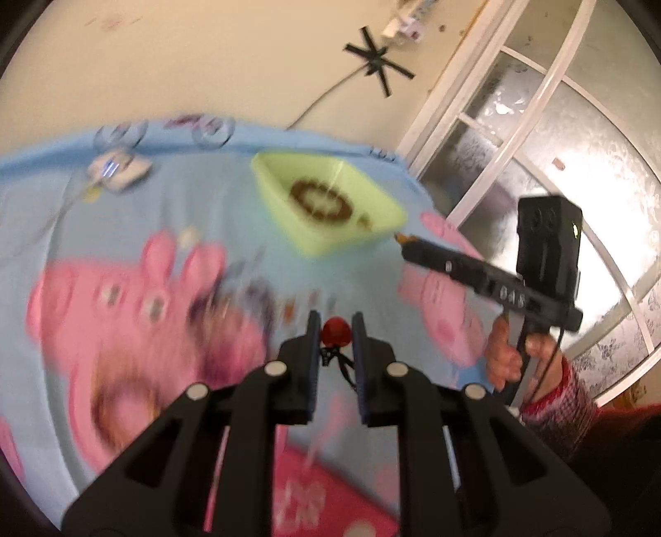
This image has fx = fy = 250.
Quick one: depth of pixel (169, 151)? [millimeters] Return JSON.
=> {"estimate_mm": 302}
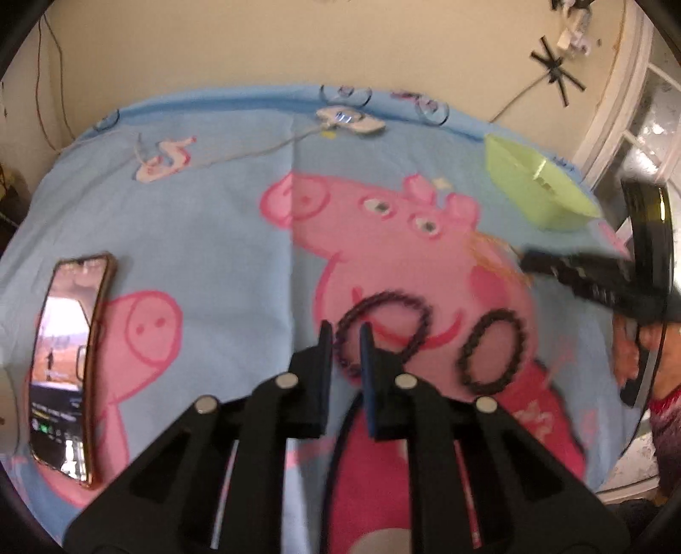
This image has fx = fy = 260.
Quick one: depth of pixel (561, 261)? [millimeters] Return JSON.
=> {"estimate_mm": 168}
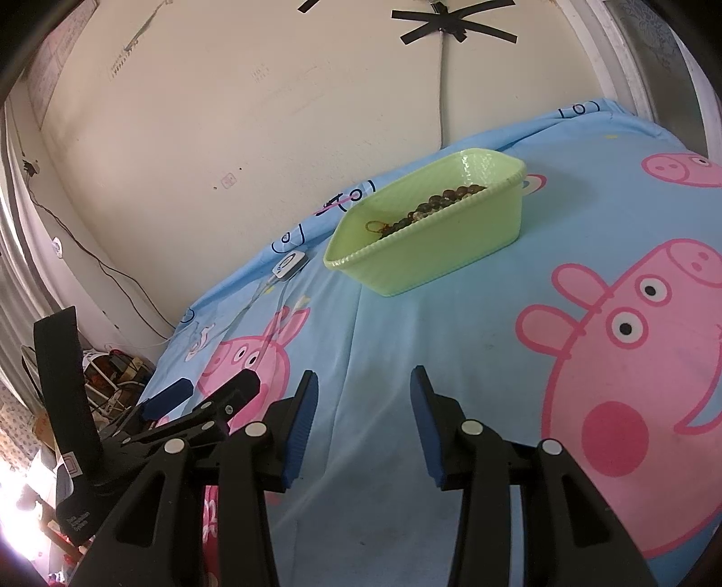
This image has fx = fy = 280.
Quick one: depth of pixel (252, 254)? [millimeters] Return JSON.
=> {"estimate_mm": 575}
